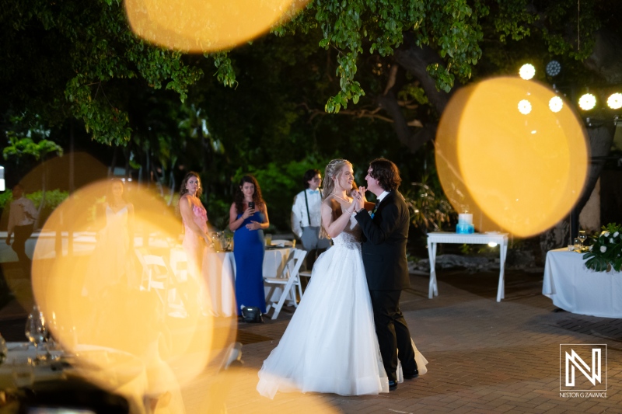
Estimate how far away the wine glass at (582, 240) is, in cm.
1032.8
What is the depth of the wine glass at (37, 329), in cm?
385.1
